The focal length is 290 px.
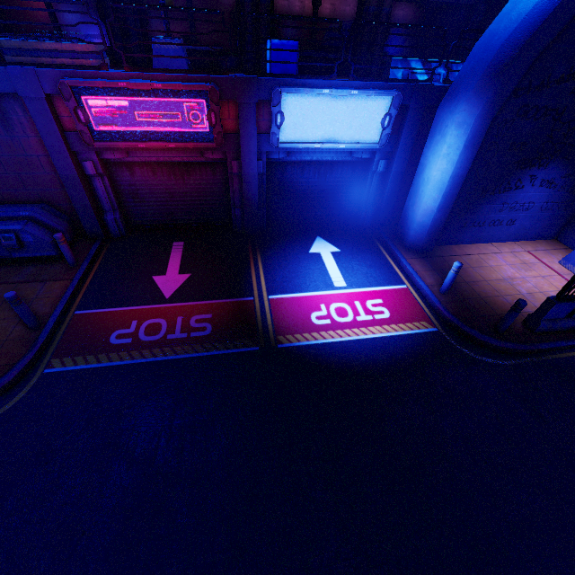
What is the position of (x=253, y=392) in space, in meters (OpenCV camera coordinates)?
(-0.72, 2.23, 6.14)

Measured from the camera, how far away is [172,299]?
8094 mm

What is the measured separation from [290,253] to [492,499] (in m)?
7.82

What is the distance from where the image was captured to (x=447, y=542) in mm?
4445

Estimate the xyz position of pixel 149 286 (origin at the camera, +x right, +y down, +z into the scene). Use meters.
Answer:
(-4.06, -0.04, 8.47)

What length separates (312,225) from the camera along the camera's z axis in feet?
38.1

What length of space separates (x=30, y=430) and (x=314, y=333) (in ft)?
19.8

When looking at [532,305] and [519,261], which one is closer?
[532,305]

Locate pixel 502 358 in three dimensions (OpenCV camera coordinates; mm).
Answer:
(5324, 1767, 7113)

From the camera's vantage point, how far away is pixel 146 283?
855 centimetres

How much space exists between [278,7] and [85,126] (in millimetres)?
9443

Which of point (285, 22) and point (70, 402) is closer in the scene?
point (70, 402)

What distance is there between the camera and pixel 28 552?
413cm

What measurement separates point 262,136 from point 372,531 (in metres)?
9.75

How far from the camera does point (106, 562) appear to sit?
4090mm

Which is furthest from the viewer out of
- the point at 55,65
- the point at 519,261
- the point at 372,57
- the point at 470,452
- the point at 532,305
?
the point at 372,57

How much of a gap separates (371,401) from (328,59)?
46.9ft

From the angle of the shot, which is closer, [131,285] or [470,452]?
[470,452]

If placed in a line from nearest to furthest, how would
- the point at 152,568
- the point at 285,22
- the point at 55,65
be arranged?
the point at 152,568
the point at 55,65
the point at 285,22

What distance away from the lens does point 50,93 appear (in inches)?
284

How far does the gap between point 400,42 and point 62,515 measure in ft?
62.2

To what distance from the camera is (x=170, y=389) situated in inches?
240

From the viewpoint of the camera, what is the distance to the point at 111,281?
8531mm
